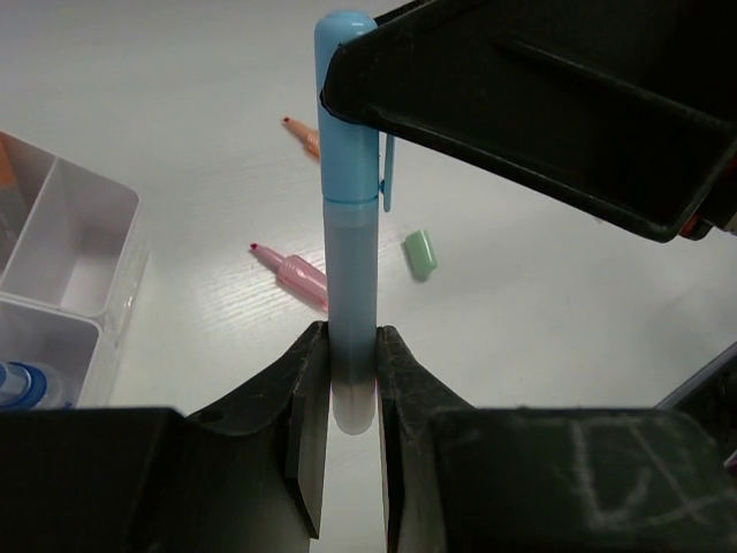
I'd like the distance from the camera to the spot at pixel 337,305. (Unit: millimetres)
about 123 mm
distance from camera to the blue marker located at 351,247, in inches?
about 4.5 in
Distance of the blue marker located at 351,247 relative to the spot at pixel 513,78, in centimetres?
about 5.2 cm
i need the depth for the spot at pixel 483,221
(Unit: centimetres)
about 49.1 cm
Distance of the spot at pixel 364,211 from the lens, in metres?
about 0.110 m
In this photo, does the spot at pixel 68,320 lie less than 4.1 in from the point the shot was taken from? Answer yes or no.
no
